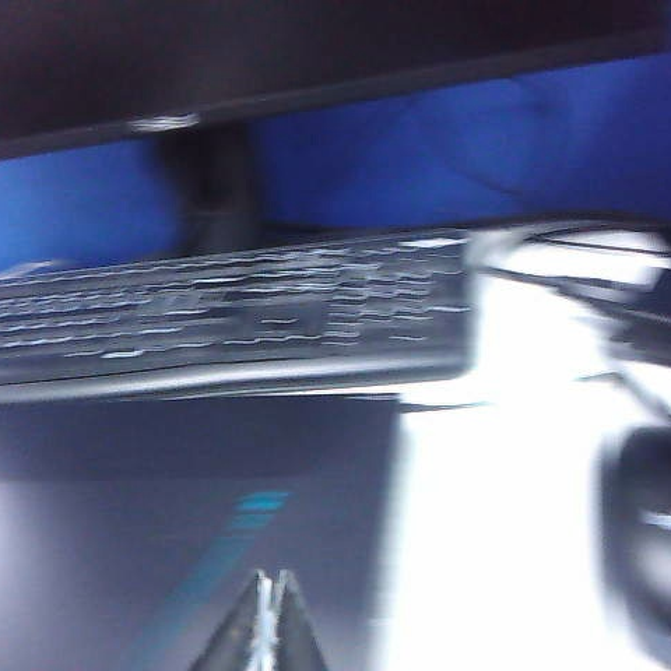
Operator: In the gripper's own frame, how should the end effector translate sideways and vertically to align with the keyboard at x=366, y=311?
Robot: 26 millimeters right; 107 millimeters down
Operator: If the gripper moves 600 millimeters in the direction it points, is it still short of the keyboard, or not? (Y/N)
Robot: N
